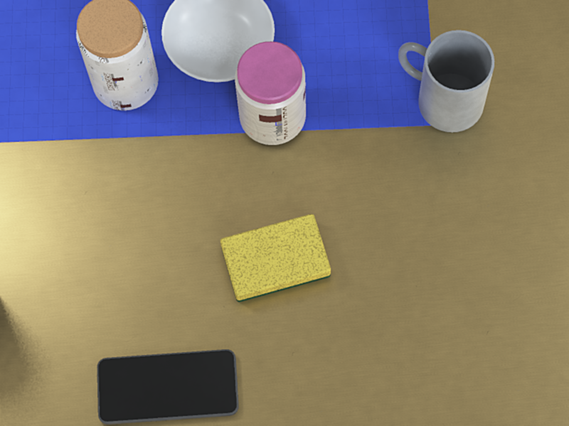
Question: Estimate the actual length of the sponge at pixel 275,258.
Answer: 0.11 metres

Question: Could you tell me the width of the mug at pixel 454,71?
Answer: 0.09 metres

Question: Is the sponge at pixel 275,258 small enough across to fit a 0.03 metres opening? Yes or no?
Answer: no

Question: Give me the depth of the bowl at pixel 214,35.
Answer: 1.82 metres

